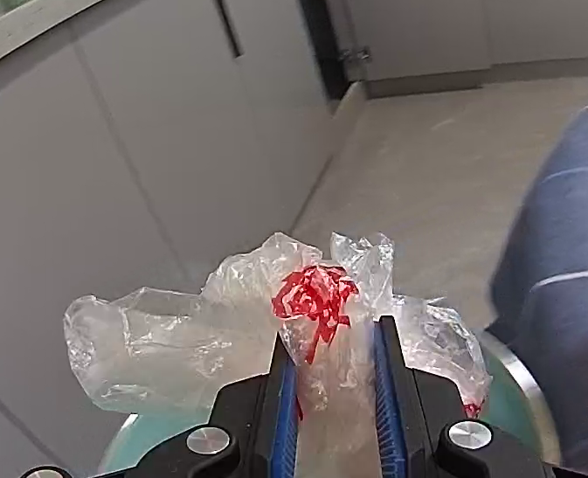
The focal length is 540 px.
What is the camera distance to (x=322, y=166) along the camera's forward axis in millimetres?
1491

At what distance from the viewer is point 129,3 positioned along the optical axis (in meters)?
0.753

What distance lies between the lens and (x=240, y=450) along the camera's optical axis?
79 mm

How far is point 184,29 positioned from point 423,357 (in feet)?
2.941

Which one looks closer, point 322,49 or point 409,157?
point 409,157

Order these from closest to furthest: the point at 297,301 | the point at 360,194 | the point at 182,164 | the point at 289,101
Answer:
the point at 297,301 < the point at 182,164 < the point at 289,101 < the point at 360,194

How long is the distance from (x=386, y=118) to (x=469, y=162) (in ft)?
1.381

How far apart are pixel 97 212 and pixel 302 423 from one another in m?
0.669

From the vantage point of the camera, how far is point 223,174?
101.8cm

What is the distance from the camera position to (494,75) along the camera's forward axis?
1701mm

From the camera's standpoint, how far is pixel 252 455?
0.257 feet

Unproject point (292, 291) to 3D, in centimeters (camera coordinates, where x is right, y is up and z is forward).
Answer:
(0.0, -1.1, 11.7)

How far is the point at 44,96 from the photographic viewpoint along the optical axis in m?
0.619

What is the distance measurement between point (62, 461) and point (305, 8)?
5.241ft

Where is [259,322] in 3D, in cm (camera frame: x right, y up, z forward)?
(-0.8, -1.9, 11.9)

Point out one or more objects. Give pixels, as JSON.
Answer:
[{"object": "crumpled clear plastic bag", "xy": [249, 328]}]

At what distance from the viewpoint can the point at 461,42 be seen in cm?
165.8

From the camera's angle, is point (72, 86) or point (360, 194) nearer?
point (72, 86)
